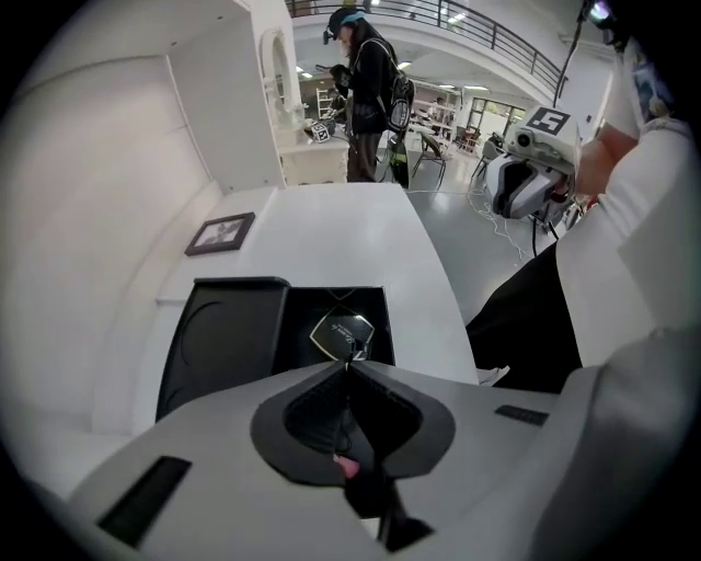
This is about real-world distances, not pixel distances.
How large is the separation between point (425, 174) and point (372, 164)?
6.877ft

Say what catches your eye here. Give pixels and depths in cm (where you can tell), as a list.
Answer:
- compact (342, 334): 19.8 cm
- person (367, 89)

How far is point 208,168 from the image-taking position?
1.195ft

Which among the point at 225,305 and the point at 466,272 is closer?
the point at 225,305

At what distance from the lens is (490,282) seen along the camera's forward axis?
1.234 metres

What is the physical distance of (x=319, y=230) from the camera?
34.1cm

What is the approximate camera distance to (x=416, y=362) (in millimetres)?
198

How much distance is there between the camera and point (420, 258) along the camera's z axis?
0.299 meters

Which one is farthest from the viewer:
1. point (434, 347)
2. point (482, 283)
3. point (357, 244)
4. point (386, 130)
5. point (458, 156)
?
point (458, 156)

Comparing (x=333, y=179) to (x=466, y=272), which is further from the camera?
(x=466, y=272)

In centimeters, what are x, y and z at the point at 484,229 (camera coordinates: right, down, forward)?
(169.3, -62.3, 165.4)

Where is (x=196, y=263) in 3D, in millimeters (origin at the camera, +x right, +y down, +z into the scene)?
(-325, -35, 282)

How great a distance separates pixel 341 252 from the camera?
30.5cm

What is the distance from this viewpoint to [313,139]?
808 mm

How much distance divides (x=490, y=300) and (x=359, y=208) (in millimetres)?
602

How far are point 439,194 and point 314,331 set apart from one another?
8.666 ft

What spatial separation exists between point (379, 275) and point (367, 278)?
2.2 cm

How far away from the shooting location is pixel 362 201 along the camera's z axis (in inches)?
16.30
